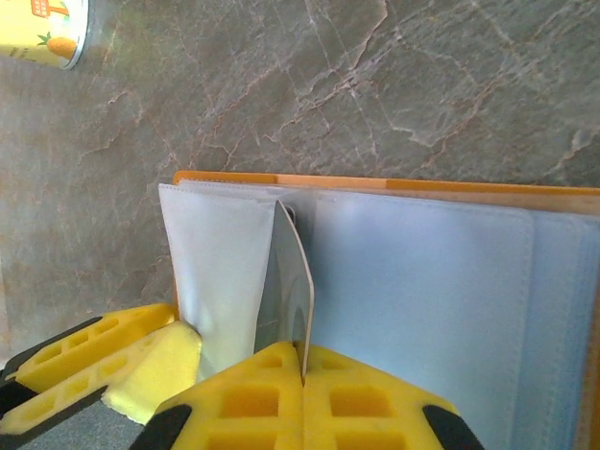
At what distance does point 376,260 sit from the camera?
10.1cm

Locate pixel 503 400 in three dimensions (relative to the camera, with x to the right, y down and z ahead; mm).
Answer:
(45, 39, 81)

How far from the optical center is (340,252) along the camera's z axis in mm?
108

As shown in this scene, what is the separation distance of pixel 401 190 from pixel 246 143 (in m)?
0.066

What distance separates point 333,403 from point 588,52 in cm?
8.3

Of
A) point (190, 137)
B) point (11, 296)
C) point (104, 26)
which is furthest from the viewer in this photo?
point (11, 296)

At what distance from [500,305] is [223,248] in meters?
0.091

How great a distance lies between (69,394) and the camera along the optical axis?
0.407 feet

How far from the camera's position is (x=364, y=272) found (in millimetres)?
103

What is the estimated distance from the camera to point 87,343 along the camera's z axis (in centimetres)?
15.7

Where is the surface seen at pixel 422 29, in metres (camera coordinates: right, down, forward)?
(0.031, -0.049, 0.092)

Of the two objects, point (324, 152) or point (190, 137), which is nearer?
point (324, 152)

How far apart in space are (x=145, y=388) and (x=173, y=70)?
13.2cm

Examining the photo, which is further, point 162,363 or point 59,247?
point 59,247

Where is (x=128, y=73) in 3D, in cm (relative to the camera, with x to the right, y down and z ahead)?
(-9.1, -8.0, 19.9)

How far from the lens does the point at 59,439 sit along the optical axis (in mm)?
112

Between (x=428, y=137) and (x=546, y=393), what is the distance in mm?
62

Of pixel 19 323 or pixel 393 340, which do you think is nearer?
pixel 393 340

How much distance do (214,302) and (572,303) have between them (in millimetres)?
112

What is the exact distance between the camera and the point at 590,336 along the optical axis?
71mm

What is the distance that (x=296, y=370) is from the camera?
76 mm

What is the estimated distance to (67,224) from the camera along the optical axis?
28.3 centimetres

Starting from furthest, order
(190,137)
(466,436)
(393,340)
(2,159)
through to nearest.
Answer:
(2,159) > (190,137) > (393,340) > (466,436)
